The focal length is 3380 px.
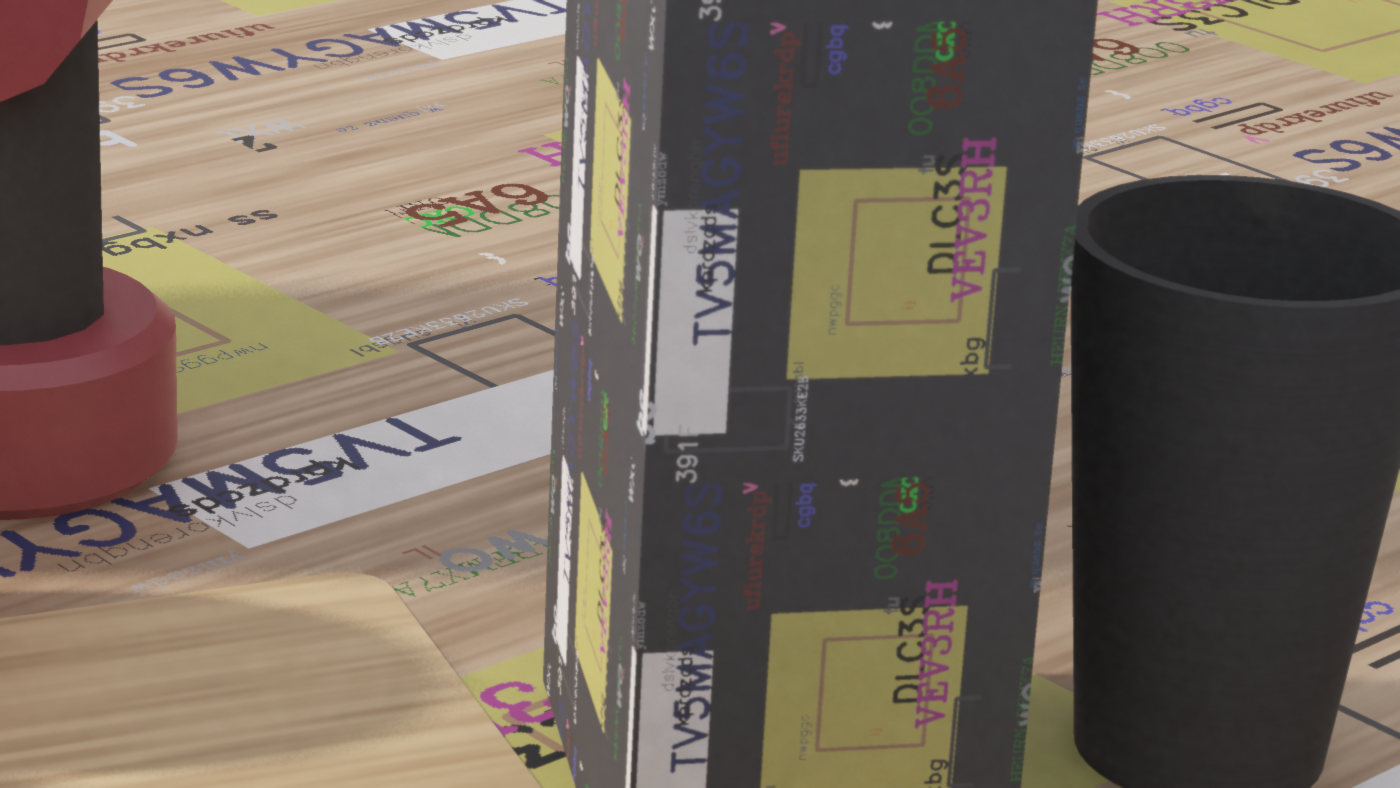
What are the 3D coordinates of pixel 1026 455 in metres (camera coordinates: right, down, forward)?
(0.053, 0.010, 0.545)

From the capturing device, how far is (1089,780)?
2.058 feet

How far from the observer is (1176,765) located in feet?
2.022

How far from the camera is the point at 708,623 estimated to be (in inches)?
21.49

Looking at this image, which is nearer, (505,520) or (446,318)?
(505,520)

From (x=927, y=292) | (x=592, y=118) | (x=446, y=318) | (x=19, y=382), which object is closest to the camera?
(x=927, y=292)

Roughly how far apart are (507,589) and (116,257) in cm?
20.8

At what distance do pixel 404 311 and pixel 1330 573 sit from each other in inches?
11.66

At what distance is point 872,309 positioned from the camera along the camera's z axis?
529 mm

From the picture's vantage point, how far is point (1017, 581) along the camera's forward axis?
1.816 feet

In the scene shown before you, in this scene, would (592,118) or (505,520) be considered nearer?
(592,118)

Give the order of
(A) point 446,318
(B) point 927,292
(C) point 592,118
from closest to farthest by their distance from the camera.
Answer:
(B) point 927,292 → (C) point 592,118 → (A) point 446,318

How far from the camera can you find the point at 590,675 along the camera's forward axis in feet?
1.943

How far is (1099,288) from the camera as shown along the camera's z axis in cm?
58.9

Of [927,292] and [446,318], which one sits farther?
[446,318]

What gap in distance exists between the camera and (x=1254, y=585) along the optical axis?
596mm

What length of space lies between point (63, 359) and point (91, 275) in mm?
23

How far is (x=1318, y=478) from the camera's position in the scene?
588 mm

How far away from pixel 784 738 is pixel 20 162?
227 mm

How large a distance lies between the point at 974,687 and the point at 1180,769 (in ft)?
0.240

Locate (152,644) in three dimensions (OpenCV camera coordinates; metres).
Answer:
(-0.107, 0.049, 0.658)

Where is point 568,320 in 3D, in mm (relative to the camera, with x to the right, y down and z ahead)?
(-24, -13, 606)

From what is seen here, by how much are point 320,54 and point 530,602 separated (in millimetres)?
369
